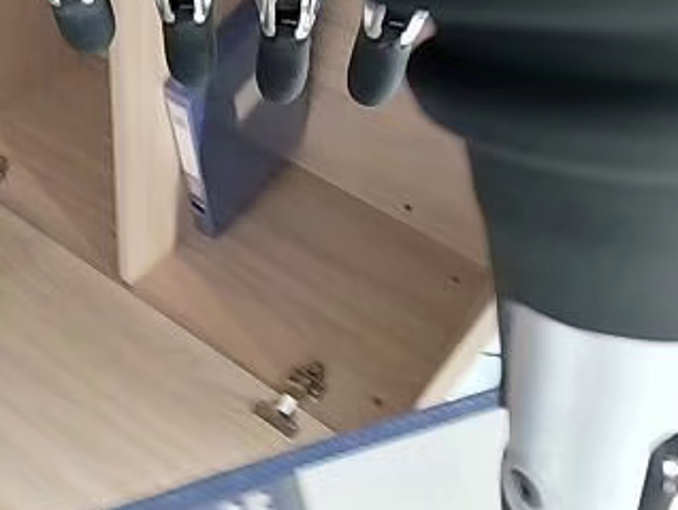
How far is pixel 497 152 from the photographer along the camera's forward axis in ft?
0.23

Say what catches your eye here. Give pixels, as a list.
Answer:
- binder (212, 141)

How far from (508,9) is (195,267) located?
31.71 inches

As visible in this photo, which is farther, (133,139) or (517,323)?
(133,139)

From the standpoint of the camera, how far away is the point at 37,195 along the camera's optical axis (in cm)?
86.1

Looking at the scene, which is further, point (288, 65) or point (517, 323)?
point (288, 65)

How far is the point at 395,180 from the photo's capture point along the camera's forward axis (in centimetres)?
91.6

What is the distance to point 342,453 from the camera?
0.19m

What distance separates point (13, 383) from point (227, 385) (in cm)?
24.8

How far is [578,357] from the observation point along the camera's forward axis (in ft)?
0.27

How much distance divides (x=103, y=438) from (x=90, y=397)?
0.05 meters

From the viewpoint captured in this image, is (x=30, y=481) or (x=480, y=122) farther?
(x=30, y=481)

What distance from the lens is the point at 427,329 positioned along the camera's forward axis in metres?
0.85

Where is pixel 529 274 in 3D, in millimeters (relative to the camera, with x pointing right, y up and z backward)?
(21, -2, -80)

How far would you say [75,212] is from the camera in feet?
2.81

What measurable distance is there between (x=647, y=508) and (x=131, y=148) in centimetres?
61.9

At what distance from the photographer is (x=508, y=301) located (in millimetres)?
90

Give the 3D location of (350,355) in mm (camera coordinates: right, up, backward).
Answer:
(12, -121, -810)
